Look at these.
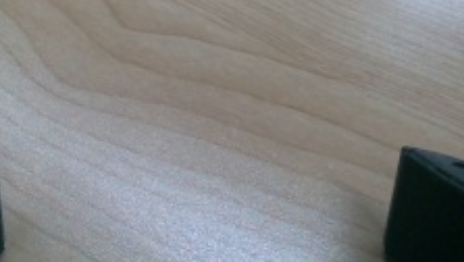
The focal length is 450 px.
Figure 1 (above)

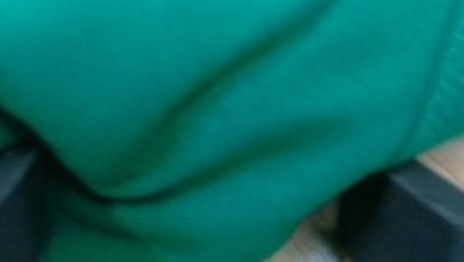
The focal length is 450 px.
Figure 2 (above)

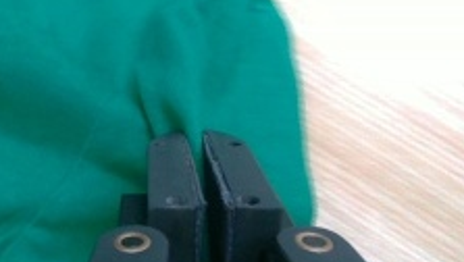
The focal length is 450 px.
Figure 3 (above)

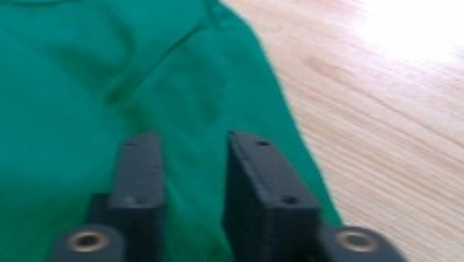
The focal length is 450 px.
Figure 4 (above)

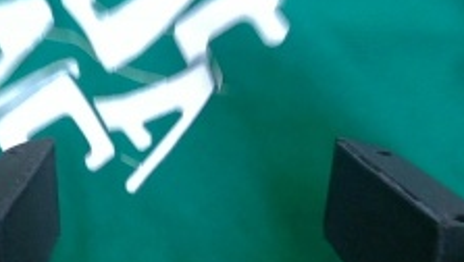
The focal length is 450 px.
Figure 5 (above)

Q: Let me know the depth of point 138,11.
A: About 155 mm.
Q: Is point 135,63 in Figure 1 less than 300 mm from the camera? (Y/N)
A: Y.
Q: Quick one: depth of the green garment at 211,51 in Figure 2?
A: About 73 mm.
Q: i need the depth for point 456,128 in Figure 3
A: About 175 mm.
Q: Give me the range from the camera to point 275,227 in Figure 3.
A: About 79 mm.
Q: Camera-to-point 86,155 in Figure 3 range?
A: About 132 mm.
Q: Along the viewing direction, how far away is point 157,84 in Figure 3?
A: About 148 mm.
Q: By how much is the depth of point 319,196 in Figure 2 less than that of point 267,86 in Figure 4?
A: 129 mm.
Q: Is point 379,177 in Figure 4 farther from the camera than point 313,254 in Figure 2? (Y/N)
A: Y.
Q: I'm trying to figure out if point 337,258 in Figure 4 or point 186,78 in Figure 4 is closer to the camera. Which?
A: Point 337,258 in Figure 4.
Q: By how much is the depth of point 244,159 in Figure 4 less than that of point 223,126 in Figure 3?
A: 50 mm.
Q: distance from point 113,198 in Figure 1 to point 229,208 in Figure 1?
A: About 28 mm.
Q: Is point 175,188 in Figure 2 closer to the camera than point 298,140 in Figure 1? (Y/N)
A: Y.
